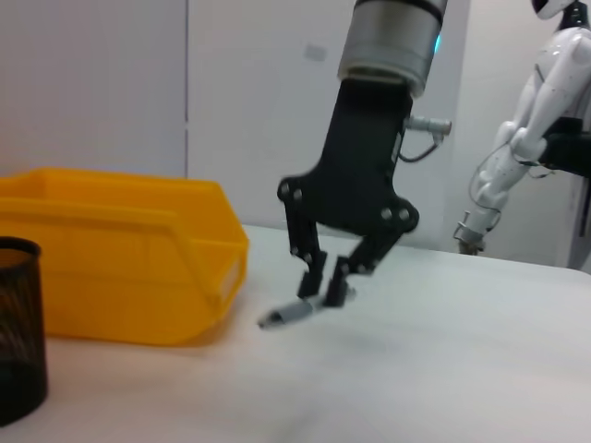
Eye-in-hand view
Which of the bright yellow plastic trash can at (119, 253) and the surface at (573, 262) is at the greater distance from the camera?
The surface at (573, 262), by depth.
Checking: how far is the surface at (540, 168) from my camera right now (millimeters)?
About 2285mm from the camera.
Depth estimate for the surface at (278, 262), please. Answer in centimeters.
71.0cm from the camera.
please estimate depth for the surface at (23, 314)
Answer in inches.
Around 14.2in.
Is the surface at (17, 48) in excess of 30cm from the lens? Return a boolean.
True
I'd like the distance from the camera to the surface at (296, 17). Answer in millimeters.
The depth is 803mm.
